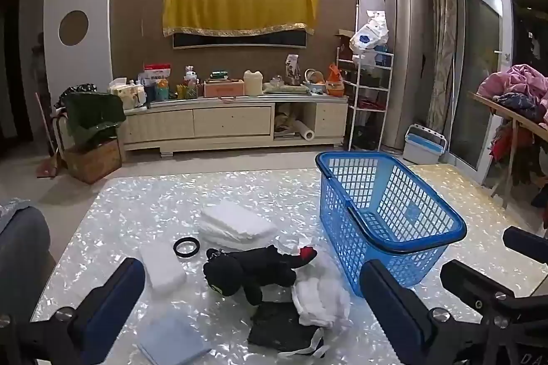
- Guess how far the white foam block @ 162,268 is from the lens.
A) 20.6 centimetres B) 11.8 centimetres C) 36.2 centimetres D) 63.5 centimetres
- C
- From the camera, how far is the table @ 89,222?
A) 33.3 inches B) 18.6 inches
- B
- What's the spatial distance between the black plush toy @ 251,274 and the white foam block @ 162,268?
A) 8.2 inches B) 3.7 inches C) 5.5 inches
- C
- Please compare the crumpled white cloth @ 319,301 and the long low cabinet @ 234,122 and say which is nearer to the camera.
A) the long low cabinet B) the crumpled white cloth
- B
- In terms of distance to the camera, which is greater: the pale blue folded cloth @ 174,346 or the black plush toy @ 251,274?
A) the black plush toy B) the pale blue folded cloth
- A
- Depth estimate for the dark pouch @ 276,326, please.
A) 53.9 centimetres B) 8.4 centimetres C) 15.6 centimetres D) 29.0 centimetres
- D
